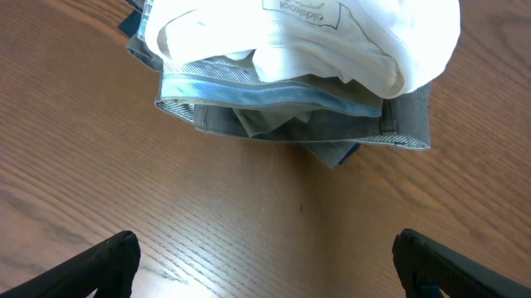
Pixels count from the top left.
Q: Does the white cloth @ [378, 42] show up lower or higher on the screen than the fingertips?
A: higher
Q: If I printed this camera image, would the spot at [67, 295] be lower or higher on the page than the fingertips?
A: lower
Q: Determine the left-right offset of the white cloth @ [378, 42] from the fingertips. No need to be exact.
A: 8 centimetres to the right
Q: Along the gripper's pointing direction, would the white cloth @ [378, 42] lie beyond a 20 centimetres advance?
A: no
